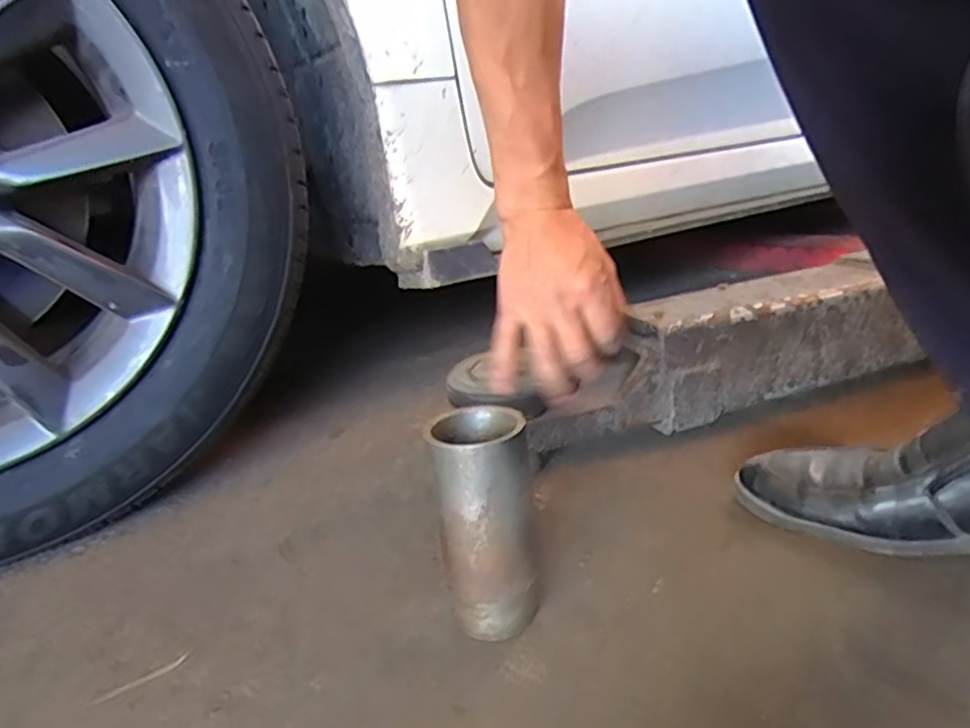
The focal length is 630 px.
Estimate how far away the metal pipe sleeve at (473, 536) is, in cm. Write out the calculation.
Edge pixels: (471, 406), (509, 638)
Real size ≈ 13.9 cm
Size in pixels = √((509 - 471)² + (638 - 406)²) = 235 px
Depth = focal length · real size / size in pixels = 630 · 13.9 / 235 = 37.3 cm
